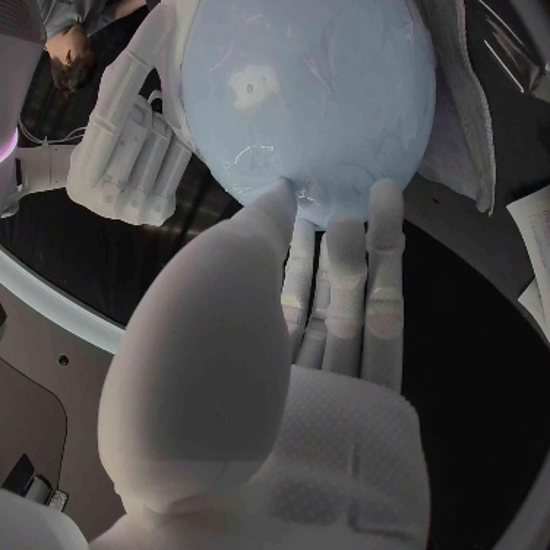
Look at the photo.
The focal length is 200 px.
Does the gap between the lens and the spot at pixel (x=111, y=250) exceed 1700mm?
no
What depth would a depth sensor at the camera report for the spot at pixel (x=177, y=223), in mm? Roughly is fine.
1021mm
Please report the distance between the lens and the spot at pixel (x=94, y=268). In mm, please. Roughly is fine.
917mm
